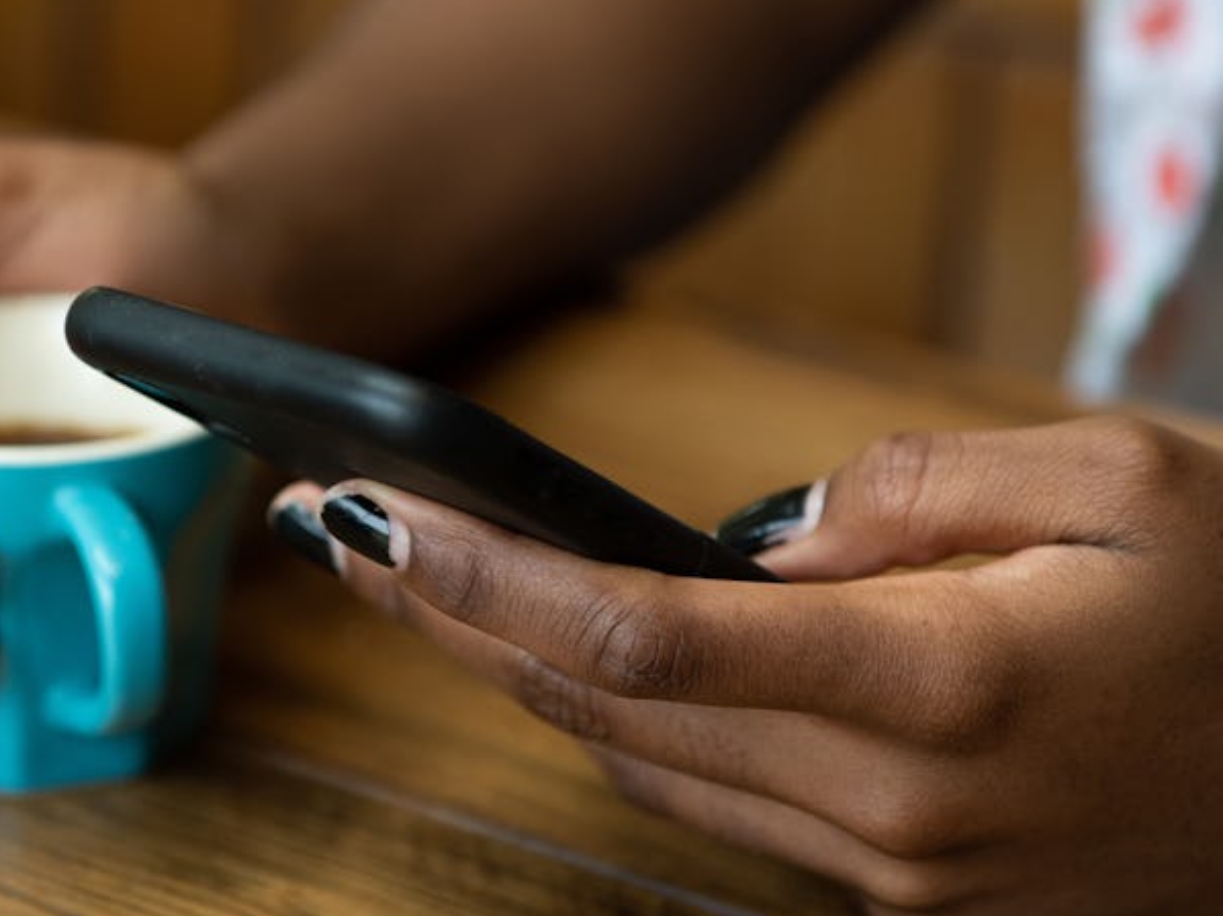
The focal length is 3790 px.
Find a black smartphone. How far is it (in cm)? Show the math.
Position in the image: (381, 434)
Edge pixels: (68, 311), (767, 575)
Span in the image = sqrt((767 - 68)**2 + (575 - 311)**2) = 747 px
True span ~ 10.8 cm
Depth = focal length * true span / span in the image = 3790 * 10.8 / 747 = 54.8 cm
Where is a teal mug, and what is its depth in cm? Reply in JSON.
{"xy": [46, 540], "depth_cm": 64.8}
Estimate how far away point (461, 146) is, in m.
0.859
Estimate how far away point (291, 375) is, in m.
0.534
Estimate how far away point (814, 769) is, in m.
0.604
